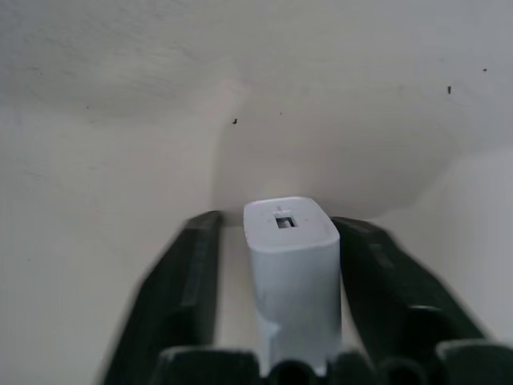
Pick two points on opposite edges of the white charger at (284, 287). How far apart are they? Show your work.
Real size ≈ 2.2 cm
Opposite edges: (254, 291), (339, 280)
Apparent size = √((339 − 254)² + (291 − 280)²) = 86 px
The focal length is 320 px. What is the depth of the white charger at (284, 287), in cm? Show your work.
Distance = focal length × real size ÷ apparent size = 320 × 2.2 ÷ 86 = 8.2 cm
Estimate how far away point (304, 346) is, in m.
0.082
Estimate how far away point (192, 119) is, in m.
0.096
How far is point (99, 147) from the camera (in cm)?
9.7
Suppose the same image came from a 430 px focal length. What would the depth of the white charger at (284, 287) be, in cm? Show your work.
Distance = focal length × real size ÷ apparent size = 430 × 2.2 ÷ 86 = 11.0 cm
